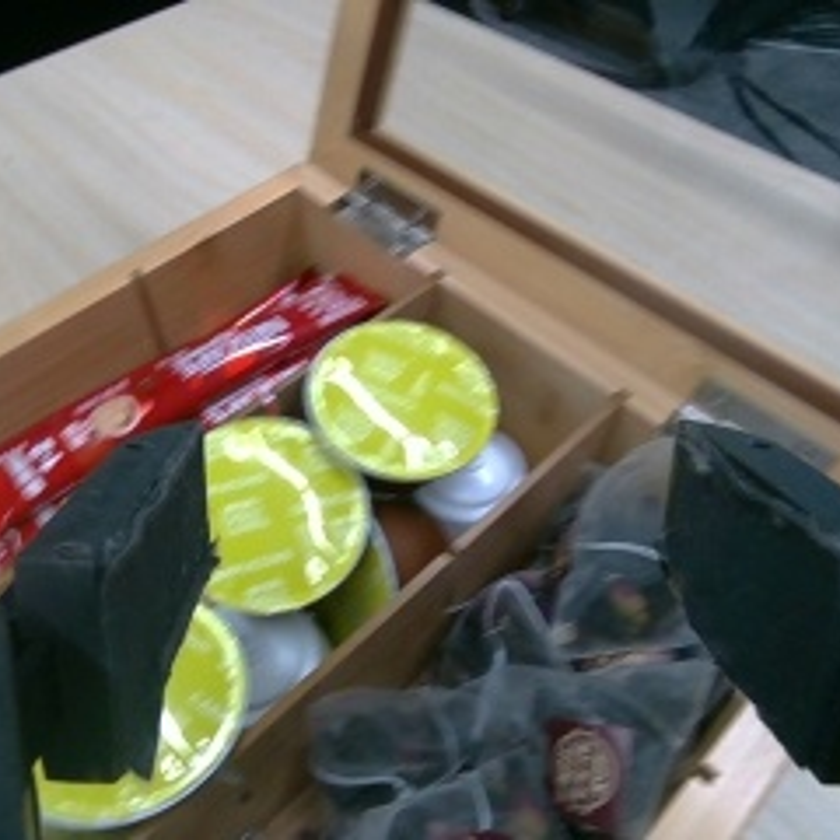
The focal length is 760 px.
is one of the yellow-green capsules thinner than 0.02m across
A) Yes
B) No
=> B) No
